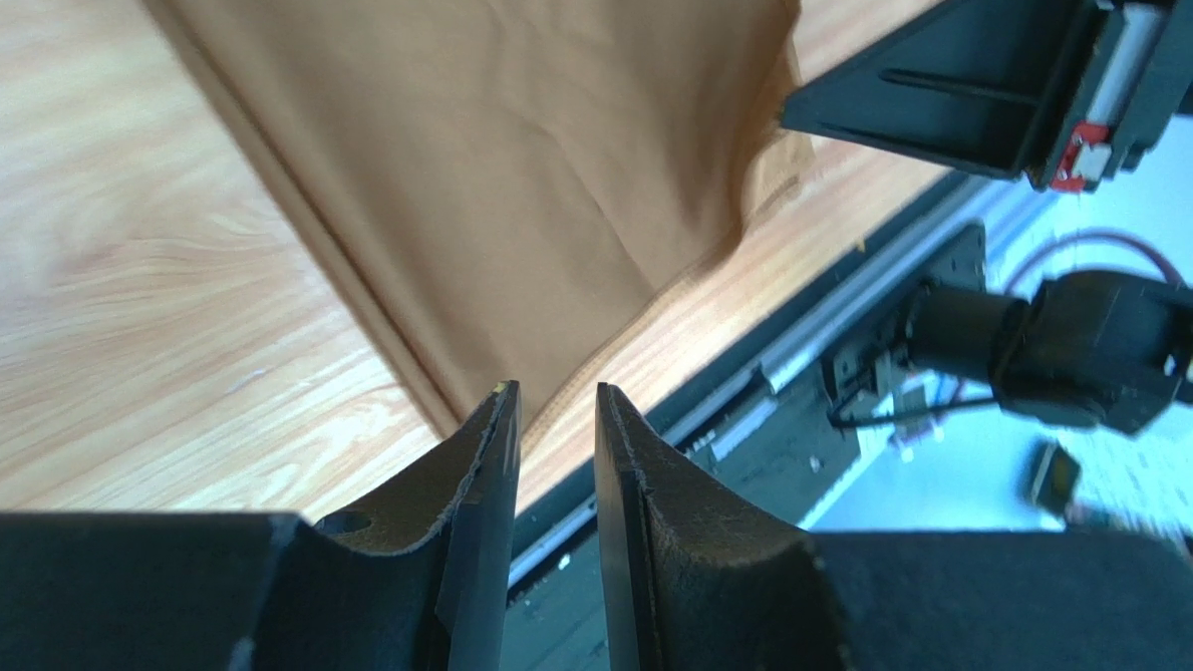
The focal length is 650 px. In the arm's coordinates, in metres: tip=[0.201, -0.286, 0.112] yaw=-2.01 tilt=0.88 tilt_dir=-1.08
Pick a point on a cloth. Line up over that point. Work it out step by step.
Cloth: at (499, 105)
Where the gripper would land: (385, 316)
Offset right in the image ≈ 0.047 m
Offset up in the image ≈ 0.075 m
Image right, in the arm's axes = (cos(yaw), sin(yaw)) = (cos(-2.01), sin(-2.01)) = (-0.425, -0.905)
Image up, in the arm's axes = (-sin(yaw), cos(yaw)) = (0.905, -0.425)
Move = offset right · image right + offset up · image up = 0.047 · (-0.425, -0.905) + 0.075 · (0.905, -0.425) = (0.048, -0.074) m
New position = tip + move = (0.201, -0.286) + (0.048, -0.074) = (0.249, -0.360) m
Length of the move = √(0.048² + (-0.074)²) = 0.088 m
Lined up already (within 0.02 m)? 0.088 ≥ 0.02, so no
